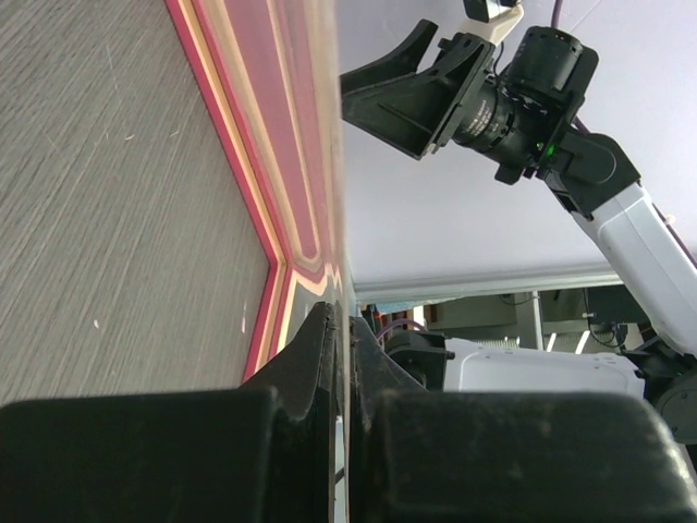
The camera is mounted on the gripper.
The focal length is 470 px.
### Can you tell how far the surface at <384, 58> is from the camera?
~417 mm

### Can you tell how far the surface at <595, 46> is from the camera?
~544 mm

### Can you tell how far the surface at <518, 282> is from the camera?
~862 mm

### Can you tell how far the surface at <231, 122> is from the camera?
~347 mm

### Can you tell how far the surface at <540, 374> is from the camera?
~469 mm

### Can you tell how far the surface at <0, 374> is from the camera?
~154 mm

